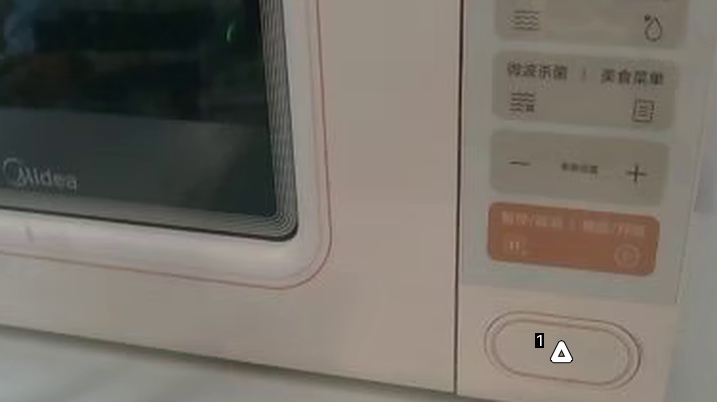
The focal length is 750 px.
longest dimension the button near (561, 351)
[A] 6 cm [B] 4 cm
A
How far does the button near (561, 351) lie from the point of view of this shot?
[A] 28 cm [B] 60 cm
A
